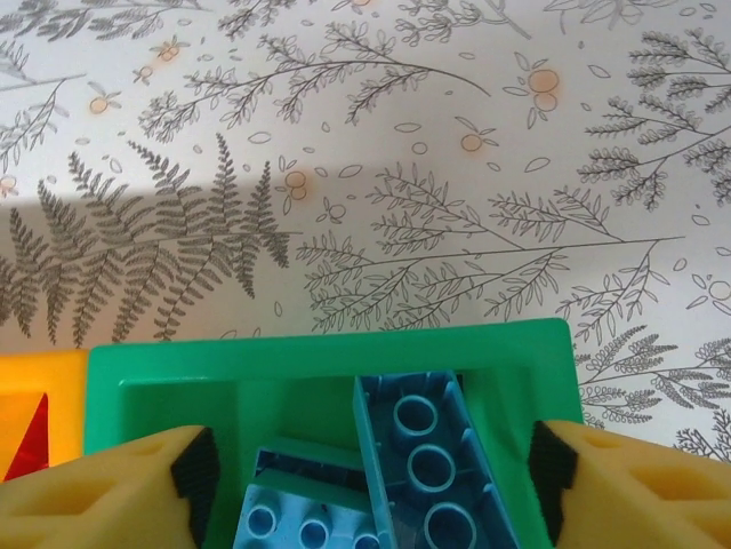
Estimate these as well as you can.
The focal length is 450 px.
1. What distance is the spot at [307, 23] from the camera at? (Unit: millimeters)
210
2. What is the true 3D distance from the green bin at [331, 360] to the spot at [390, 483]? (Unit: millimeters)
40
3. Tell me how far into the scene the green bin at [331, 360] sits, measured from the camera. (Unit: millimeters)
109
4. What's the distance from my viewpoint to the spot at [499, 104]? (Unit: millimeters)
196
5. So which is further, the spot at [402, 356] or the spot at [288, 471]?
spot at [288, 471]
